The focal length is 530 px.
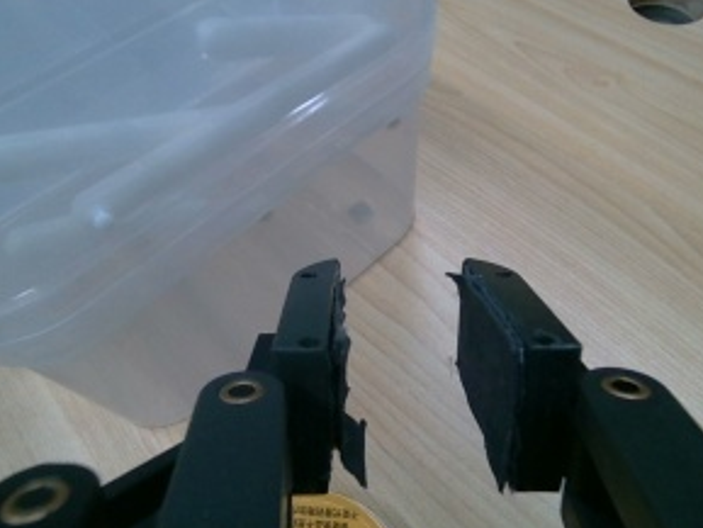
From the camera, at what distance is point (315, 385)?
0.08 meters

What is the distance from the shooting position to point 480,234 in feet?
0.87

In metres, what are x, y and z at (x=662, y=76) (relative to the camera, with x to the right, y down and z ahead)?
(0.187, -0.113, 0.314)

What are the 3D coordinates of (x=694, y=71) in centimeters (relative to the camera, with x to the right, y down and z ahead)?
(20.7, -11.6, 31.5)

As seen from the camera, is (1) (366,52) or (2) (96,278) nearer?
(2) (96,278)

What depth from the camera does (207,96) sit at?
14.8 centimetres

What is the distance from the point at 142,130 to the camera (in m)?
0.14

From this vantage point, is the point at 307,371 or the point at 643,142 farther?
the point at 643,142

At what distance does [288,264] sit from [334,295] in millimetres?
115

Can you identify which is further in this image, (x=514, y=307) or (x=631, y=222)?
(x=631, y=222)

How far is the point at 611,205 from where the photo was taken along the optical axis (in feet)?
0.88

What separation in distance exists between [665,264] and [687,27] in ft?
0.62

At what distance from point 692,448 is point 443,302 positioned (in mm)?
189

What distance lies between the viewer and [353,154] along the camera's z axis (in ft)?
0.63

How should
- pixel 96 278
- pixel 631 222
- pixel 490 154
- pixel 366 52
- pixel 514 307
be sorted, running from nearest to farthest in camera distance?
pixel 514 307 → pixel 96 278 → pixel 366 52 → pixel 631 222 → pixel 490 154

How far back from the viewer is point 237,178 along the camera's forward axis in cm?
15.5

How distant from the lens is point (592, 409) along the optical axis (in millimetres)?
65

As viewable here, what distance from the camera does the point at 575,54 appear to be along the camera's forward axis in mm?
332

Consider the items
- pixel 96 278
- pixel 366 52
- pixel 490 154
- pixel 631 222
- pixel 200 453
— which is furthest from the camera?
pixel 490 154

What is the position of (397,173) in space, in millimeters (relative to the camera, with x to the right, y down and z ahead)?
(20, -38, 226)

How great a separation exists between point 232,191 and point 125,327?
53mm

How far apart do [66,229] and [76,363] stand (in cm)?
4.9

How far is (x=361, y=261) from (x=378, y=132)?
0.07m
